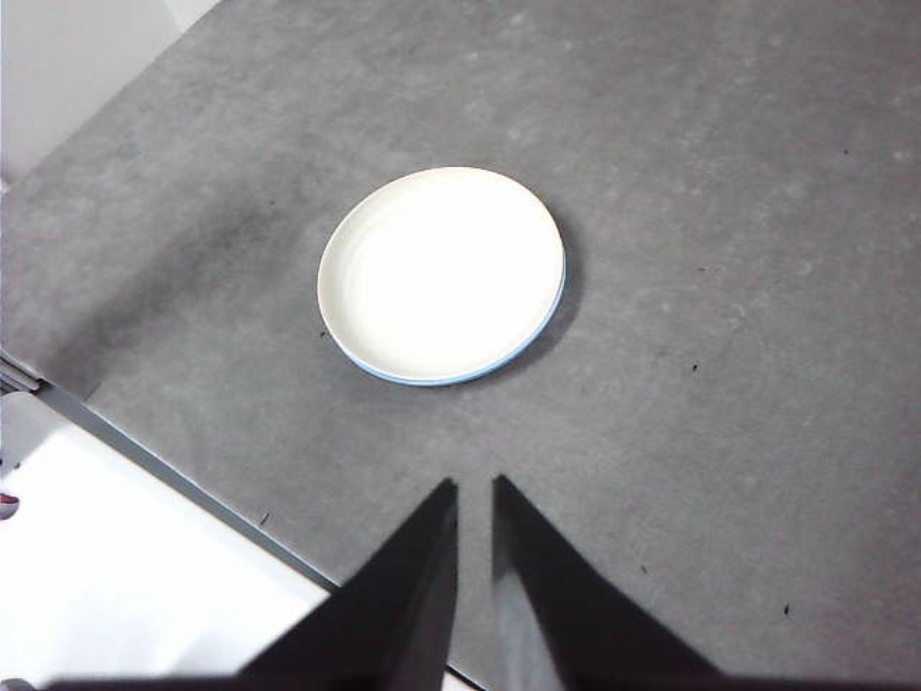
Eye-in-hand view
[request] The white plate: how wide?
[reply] ~8.2 inches
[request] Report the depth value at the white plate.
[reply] ~21.5 inches
